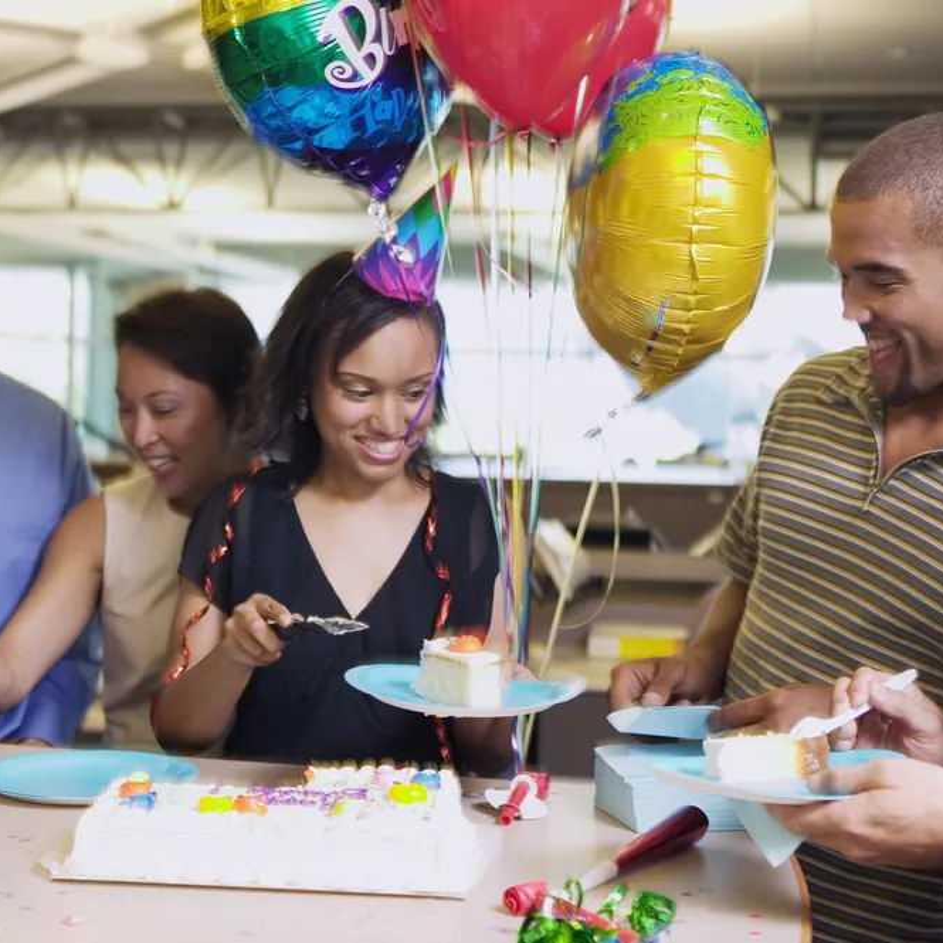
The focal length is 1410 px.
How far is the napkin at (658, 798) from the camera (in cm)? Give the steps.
Opposite edges: (594, 801), (730, 801)
Physical size: about 16.0 cm
Apparent size = 730 - 594 = 136 px
Depth = focal length * physical size / apparent size = 1410 * 16.0 / 136 = 165.9 cm
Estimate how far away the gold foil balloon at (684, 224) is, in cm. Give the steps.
Opposite edges: (660, 54), (658, 393)
Physical size: about 39.1 cm
Apparent size = sqrt((660 - 658)^2 + (393 - 54)^2) = 339 px
Depth = focal length * physical size / apparent size = 1410 * 39.1 / 339 = 162.6 cm
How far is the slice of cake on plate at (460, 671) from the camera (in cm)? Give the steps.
Opposite edges: (416, 679), (505, 679)
Physical size: about 10.5 cm
Apparent size = 505 - 416 = 89 px
Depth = focal length * physical size / apparent size = 1410 * 10.5 / 89 = 166.3 cm
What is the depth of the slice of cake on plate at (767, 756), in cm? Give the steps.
Opposite edges: (705, 756), (829, 756)
Physical size: about 12.6 cm
Apparent size = 829 - 705 = 124 px
Depth = focal length * physical size / apparent size = 1410 * 12.6 / 124 = 143.3 cm
